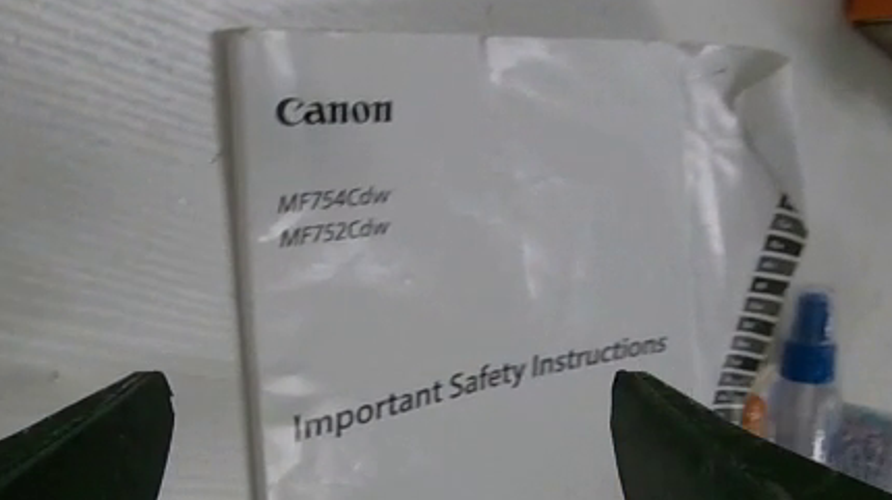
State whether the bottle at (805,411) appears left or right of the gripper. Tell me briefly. Right, that's it.
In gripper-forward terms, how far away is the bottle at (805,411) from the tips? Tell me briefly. 10.8 centimetres forward.
